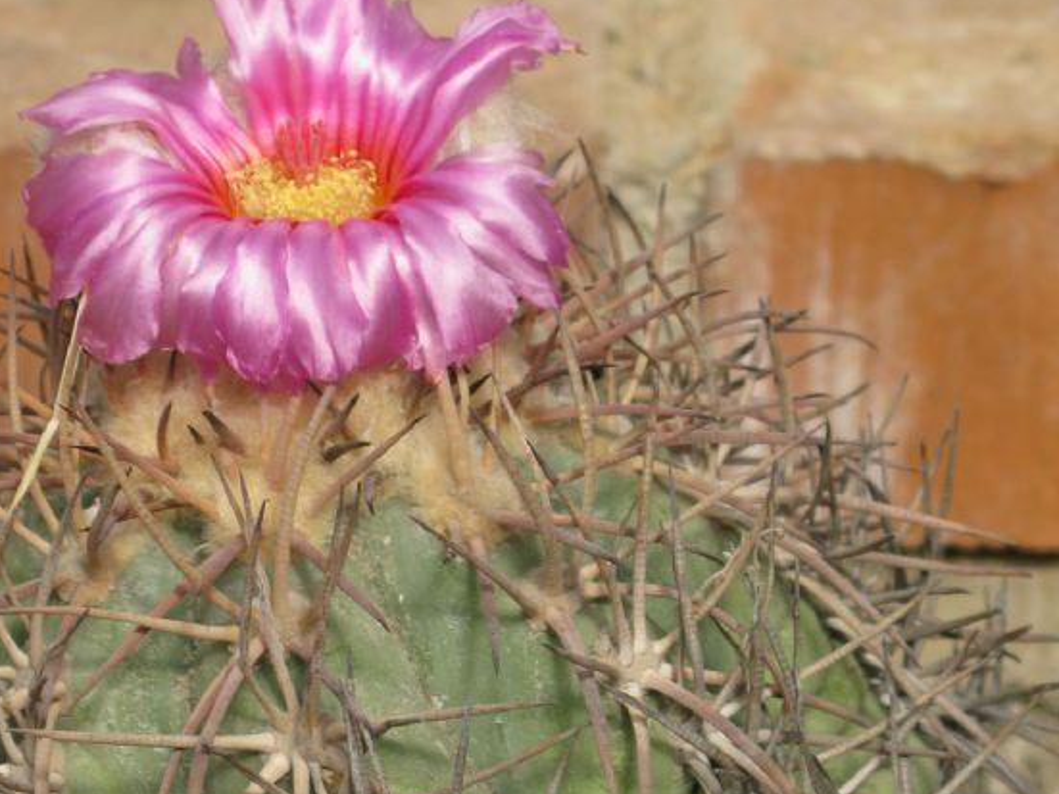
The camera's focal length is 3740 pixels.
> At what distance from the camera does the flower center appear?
Roughly 0.426m.
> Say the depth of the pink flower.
Roughly 0.427m.
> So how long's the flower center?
Roughly 0.017m.
